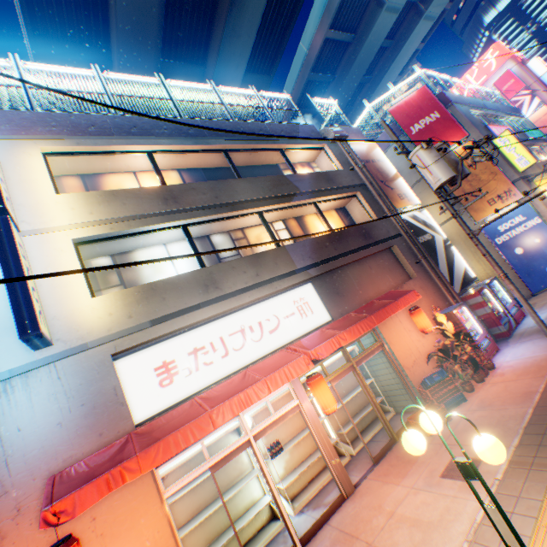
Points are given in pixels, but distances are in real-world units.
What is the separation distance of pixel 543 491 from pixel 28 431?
8563 millimetres

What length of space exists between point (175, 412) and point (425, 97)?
21.3 metres

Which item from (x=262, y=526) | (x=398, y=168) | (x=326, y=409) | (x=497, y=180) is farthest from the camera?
(x=398, y=168)

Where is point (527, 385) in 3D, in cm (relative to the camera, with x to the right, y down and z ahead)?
(663, 293, 714)

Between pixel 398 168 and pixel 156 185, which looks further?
pixel 398 168

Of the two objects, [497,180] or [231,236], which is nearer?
[231,236]

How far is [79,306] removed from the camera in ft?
19.7

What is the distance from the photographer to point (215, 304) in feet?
24.0

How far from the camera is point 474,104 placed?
19.2 meters

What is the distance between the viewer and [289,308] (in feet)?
28.0

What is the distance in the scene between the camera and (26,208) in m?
6.47

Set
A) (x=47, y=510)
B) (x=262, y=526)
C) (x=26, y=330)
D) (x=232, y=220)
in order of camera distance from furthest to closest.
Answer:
(x=232, y=220) > (x=262, y=526) > (x=26, y=330) > (x=47, y=510)

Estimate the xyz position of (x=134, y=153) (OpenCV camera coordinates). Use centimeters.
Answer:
(-444, -384, 875)

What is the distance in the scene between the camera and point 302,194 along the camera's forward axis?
11.0 metres

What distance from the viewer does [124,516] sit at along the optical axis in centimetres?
481

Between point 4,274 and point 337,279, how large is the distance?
880cm

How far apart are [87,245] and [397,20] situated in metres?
33.3

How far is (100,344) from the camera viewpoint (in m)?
5.84

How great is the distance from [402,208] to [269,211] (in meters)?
7.43

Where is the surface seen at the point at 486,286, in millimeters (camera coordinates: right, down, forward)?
(9289, 577, 11914)

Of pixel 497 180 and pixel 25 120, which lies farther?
pixel 497 180

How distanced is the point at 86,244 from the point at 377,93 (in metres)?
34.6

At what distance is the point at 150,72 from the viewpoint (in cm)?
1892
